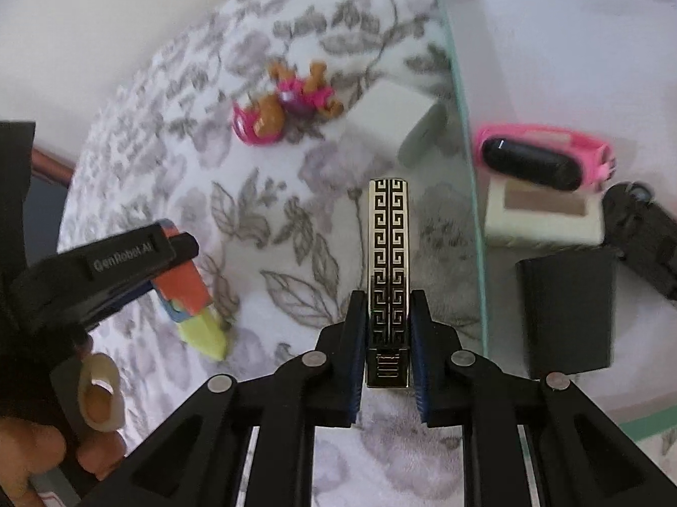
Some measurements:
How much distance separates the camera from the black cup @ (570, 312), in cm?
approx. 10.2 centimetres
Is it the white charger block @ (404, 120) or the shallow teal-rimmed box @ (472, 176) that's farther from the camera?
the white charger block
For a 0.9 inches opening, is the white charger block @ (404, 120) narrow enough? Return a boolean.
false
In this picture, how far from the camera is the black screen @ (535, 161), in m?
approx. 0.111 metres
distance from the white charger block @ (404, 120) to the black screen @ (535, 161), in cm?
approx. 7.3 centimetres
